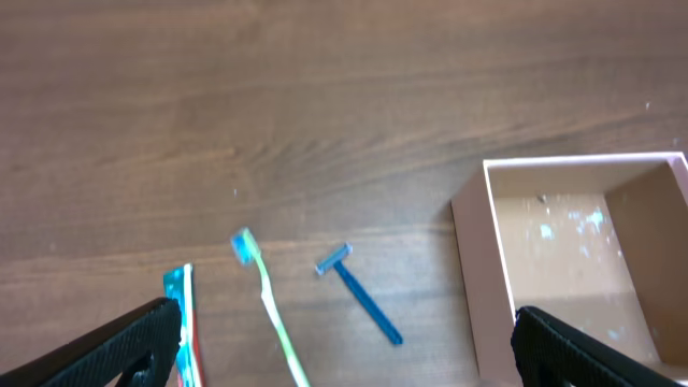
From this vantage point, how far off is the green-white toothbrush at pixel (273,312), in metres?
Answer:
The green-white toothbrush at pixel (273,312) has a depth from the camera of 0.361 metres.
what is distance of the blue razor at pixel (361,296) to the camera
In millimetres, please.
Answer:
In this image, the depth of the blue razor at pixel (361,296) is roughly 365 millimetres.
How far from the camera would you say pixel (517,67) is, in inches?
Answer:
In this image, the depth of pixel (517,67) is roughly 18.8 inches.
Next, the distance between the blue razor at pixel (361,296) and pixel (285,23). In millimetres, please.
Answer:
The distance separating the blue razor at pixel (361,296) and pixel (285,23) is roughly 396 millimetres.
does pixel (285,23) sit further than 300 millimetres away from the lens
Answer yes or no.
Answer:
yes
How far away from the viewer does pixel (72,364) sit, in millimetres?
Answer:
Seen from the camera, pixel (72,364) lies at a depth of 60 millimetres.
